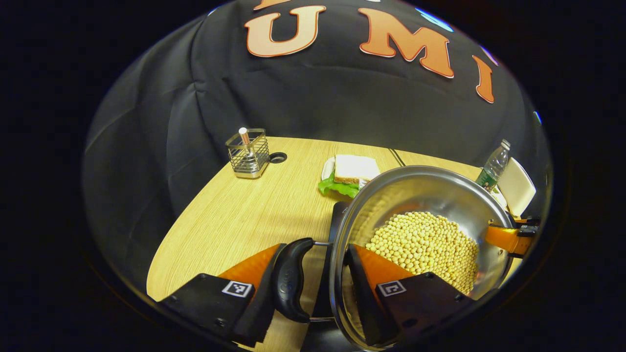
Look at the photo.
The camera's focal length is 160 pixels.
> Need the farther of the spot at pixel (414, 240) and the glossy black plastic handle from the camera.
the spot at pixel (414, 240)
> How far from the camera would you say the pot at (420, 195) is in millimeters?
about 193 millimeters
> i need the depth for the spot at pixel (419, 170)
Measure in millimeters.
about 173 millimeters
> Give a pixel on the soybeans, and its distance along the optical axis in millimeters.
(425, 249), 139 millimeters
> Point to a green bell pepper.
not in this picture
